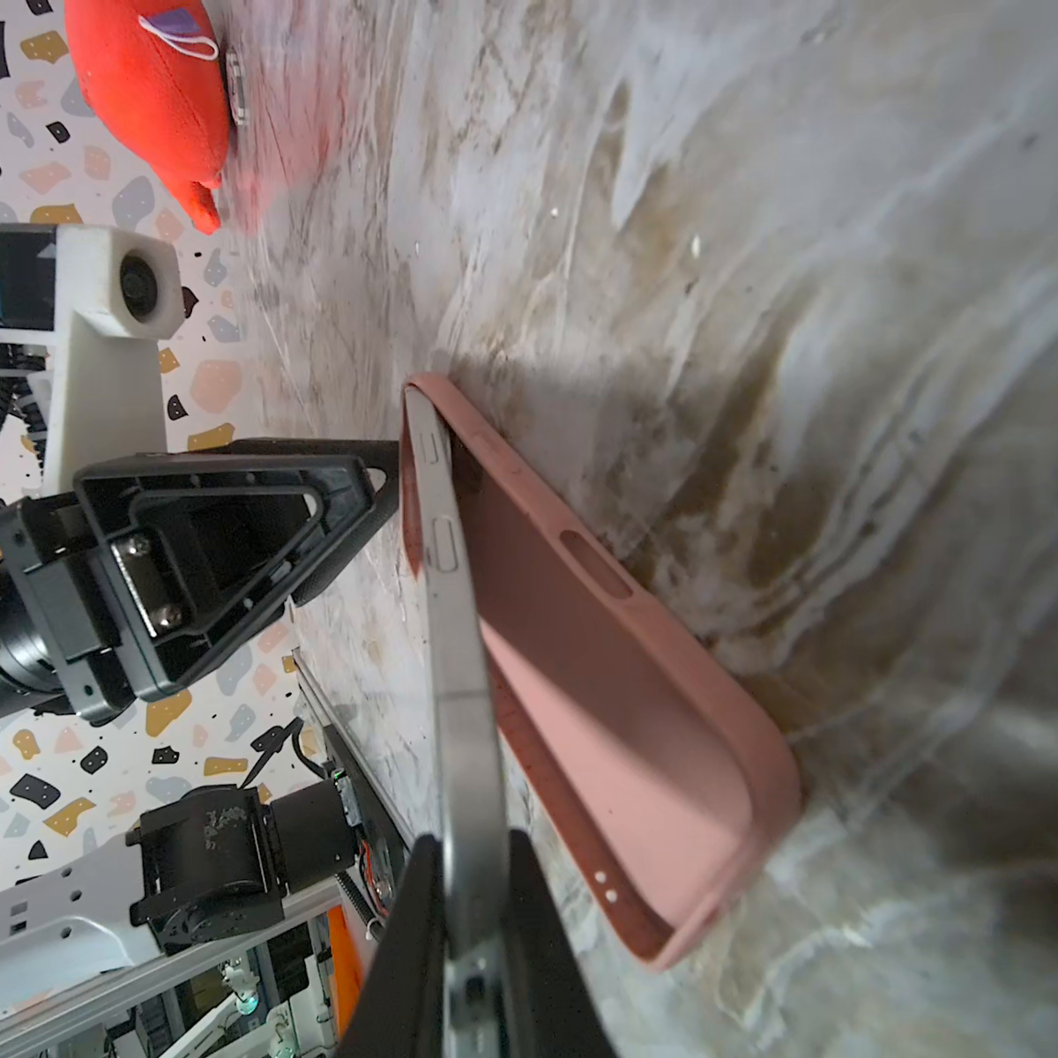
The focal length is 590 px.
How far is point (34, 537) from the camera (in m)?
0.168
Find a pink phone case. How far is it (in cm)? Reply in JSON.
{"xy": [700, 799], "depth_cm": 10.4}
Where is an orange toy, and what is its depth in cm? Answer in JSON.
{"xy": [142, 46], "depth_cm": 36.3}
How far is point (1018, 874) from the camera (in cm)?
7.0
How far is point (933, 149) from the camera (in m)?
0.064
